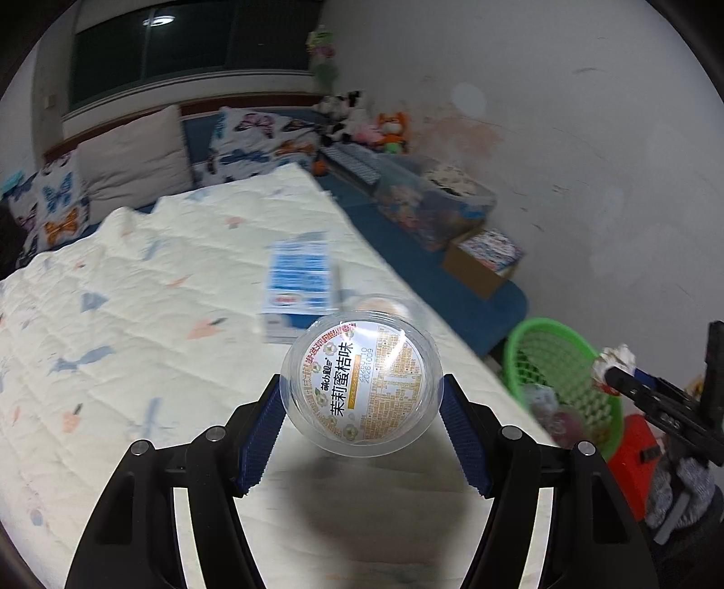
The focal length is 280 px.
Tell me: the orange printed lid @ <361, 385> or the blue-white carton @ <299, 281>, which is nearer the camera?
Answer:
the orange printed lid
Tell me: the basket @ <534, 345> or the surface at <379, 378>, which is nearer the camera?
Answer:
the surface at <379, 378>
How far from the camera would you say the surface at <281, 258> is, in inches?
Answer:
10.5 in
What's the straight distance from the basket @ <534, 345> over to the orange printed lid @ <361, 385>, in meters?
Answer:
0.450 m
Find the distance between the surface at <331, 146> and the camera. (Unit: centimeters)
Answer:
137.4 cm
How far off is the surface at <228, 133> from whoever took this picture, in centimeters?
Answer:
107.9 cm
